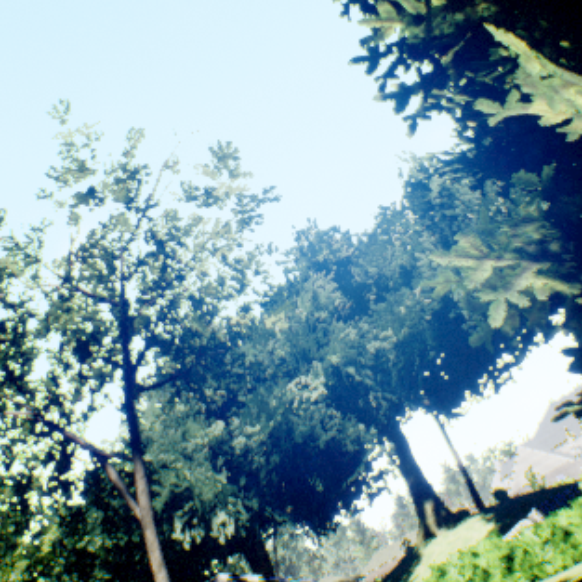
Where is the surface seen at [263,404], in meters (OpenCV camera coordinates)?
(-1.76, 7.15, 40.60)

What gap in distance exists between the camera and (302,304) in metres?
50.5

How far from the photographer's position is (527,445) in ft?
260

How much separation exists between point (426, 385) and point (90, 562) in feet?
103

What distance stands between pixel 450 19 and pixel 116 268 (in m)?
19.2

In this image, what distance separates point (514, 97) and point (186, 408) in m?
47.1

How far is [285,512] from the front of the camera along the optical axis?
148 feet

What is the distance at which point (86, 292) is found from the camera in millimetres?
24197

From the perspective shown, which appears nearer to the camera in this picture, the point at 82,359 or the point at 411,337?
the point at 82,359

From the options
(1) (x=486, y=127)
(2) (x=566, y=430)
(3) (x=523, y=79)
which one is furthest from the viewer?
(2) (x=566, y=430)

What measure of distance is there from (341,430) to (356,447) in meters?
1.69

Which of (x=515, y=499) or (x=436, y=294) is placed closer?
(x=436, y=294)

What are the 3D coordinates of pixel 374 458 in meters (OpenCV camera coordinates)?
(6.23, 11.98, 45.87)

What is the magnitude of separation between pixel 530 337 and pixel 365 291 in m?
53.3

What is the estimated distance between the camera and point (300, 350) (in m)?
49.4

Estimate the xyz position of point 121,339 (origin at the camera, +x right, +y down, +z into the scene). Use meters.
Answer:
(-7.12, 1.88, 26.08)

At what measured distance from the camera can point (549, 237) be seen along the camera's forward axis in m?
6.92

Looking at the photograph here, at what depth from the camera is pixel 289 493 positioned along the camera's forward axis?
44.3 meters

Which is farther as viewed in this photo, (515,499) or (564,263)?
(515,499)

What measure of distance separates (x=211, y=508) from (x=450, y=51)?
39.3 m

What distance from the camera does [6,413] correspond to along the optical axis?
28.9 metres

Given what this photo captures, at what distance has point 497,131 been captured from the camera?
378 inches

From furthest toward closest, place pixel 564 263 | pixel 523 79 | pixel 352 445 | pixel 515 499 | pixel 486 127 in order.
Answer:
pixel 515 499 → pixel 352 445 → pixel 486 127 → pixel 564 263 → pixel 523 79
